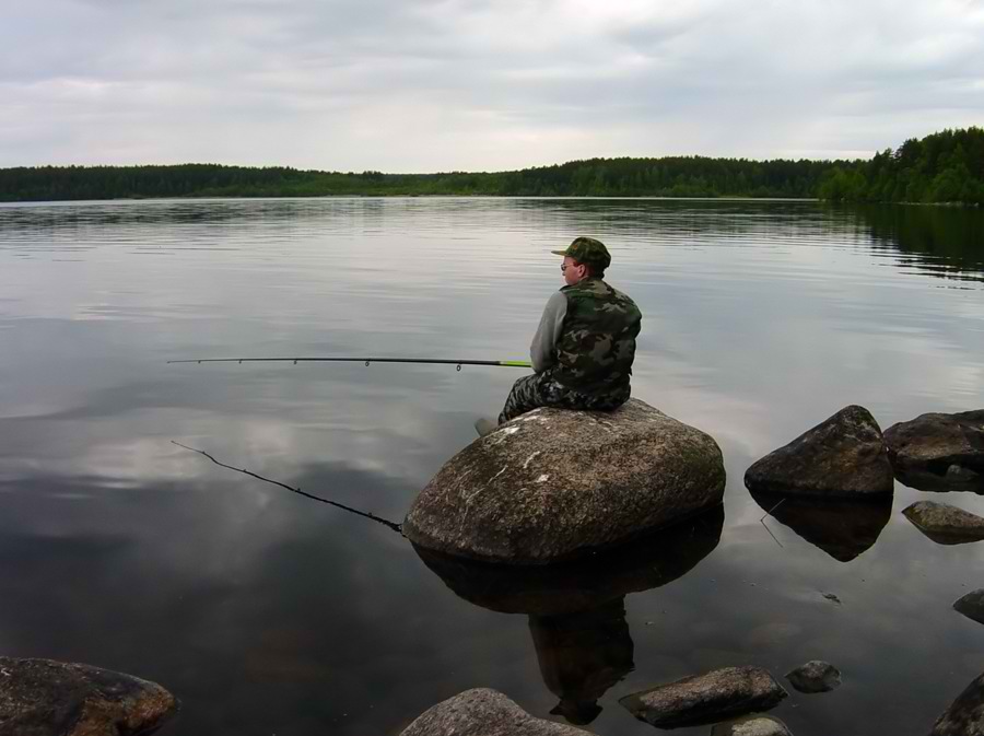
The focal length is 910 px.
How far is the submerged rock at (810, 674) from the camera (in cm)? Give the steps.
Opposite edges: (786, 679), (840, 673)
Real size ≈ 36.1 cm
Size in the image = √((840 − 786)² + (679 − 673)²) = 54 px
Depth = focal length × real size ÷ size in the image = 910 × 36.1 ÷ 54 = 608.4 cm
